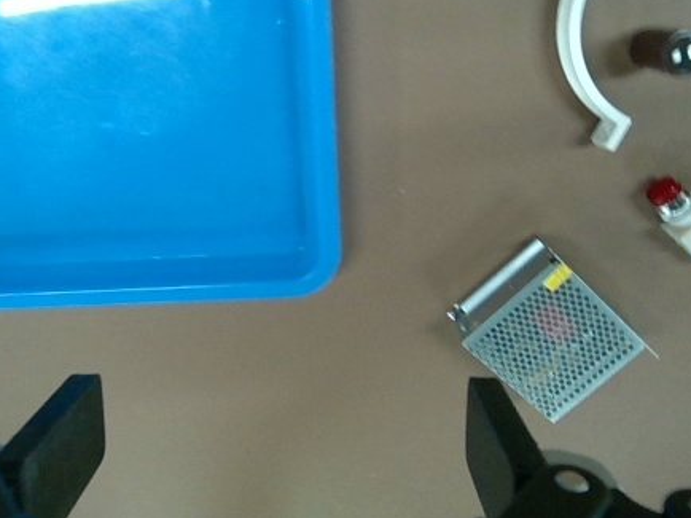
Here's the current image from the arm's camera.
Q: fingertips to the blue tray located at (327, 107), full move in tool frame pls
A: Right by 1.2 cm, then up by 8.7 cm, then forward by 27.1 cm
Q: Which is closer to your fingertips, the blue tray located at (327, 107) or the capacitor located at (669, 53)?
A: The blue tray
